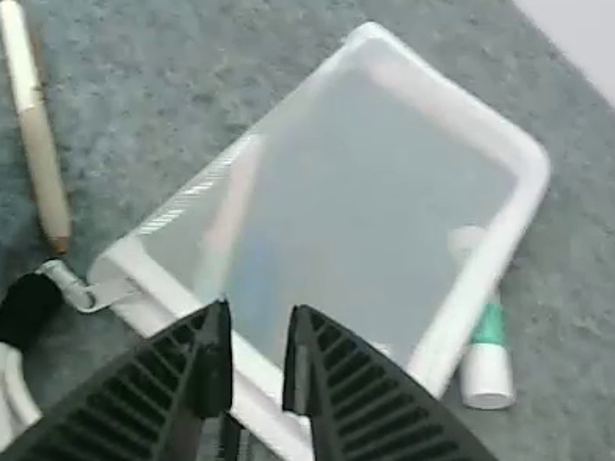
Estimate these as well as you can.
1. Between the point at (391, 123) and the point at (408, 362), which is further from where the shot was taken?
The point at (391, 123).
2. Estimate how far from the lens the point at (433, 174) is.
366 millimetres.
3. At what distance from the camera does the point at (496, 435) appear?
307 millimetres.
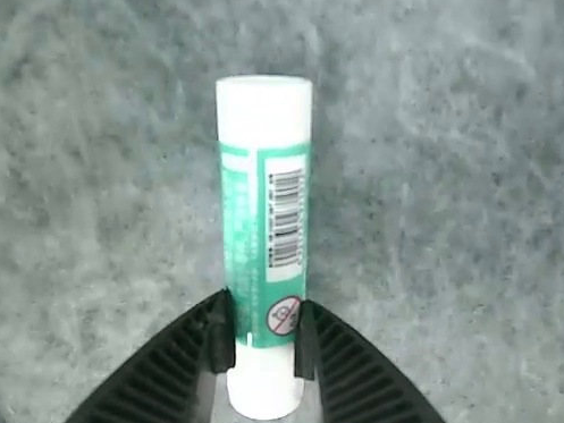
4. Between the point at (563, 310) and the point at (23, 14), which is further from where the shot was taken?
The point at (563, 310).
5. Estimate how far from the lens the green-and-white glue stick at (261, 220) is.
106 millimetres.
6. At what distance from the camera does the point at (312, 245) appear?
129 millimetres.
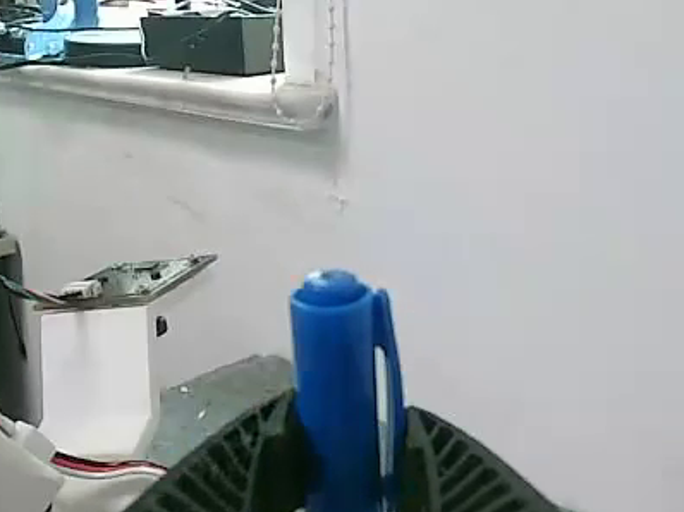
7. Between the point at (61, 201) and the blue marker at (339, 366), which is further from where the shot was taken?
The point at (61, 201).
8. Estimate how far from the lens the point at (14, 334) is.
1214 millimetres.
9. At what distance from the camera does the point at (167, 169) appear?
832 millimetres.
